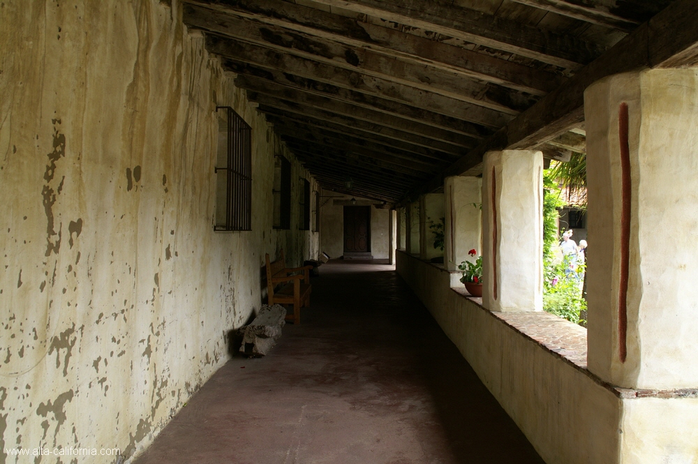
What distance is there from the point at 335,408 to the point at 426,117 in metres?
2.74

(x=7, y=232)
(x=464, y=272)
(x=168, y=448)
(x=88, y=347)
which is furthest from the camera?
(x=464, y=272)

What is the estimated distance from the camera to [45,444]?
184 cm

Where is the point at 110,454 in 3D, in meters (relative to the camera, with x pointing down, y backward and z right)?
(1.16, -2.32, -1.25)

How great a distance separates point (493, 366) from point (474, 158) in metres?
2.09

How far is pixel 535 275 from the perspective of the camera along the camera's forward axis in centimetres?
370

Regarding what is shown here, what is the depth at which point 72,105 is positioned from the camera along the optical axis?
2.01 metres

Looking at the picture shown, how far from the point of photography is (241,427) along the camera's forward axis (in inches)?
118

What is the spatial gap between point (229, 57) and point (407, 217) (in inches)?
287

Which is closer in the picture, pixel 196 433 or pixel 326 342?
pixel 196 433

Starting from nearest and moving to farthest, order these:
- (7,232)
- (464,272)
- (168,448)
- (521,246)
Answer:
1. (7,232)
2. (168,448)
3. (521,246)
4. (464,272)

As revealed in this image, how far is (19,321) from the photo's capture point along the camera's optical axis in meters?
1.70

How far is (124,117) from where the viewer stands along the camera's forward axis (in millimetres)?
2461

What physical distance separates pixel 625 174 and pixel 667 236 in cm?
31

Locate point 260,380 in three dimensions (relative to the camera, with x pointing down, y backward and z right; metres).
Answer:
(1.31, -3.90, -0.78)

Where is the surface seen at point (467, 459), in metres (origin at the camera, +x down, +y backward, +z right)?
(1.32, -2.58, 0.69)

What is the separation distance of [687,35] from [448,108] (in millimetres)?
2280

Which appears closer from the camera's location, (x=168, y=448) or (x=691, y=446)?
(x=691, y=446)

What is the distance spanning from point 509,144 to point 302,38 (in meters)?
1.82

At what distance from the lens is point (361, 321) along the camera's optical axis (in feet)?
21.0

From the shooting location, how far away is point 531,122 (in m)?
3.08

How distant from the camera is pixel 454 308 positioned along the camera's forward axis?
518 cm

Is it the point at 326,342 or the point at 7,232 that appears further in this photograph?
the point at 326,342
